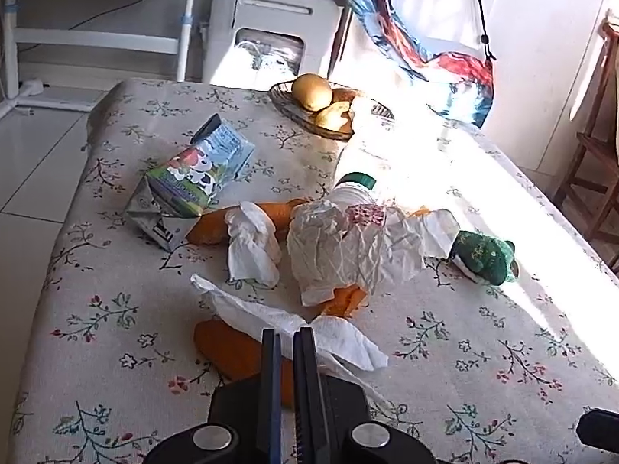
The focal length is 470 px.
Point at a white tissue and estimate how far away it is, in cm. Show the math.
Location: (252, 233)
Opposite edges: (251, 203), (255, 280)
Apparent size = sqrt((255 - 251)**2 + (280 - 203)**2) = 77 px
Real size ~ 5.1 cm
Distance = focal length * real size / apparent size = 470 * 5.1 / 77 = 31.1 cm
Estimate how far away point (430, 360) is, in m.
0.276
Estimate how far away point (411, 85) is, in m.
1.285
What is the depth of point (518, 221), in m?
0.444
